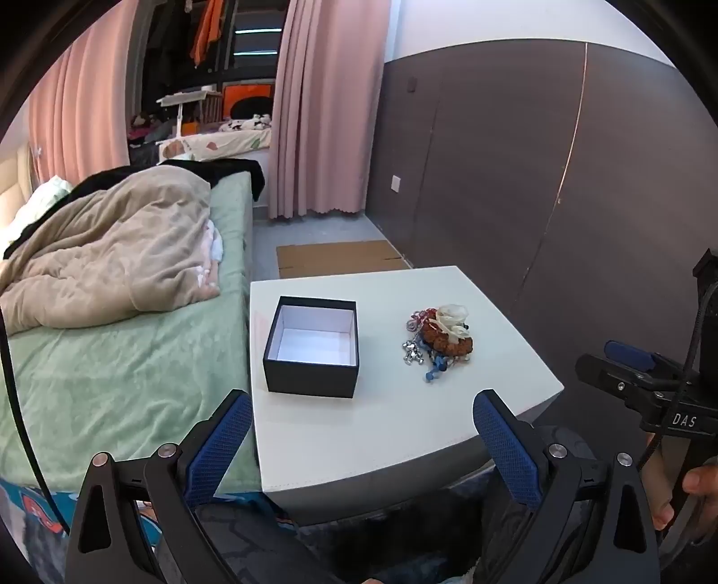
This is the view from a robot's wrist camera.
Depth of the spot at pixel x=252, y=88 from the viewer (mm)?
1679 mm

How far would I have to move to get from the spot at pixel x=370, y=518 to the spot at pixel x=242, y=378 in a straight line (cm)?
49.2 cm

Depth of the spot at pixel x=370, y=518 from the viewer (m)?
0.535 m

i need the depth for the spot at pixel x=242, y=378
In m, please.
0.333 m

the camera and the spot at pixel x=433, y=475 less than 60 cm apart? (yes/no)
Yes

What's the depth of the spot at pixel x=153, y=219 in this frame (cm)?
49.1 cm

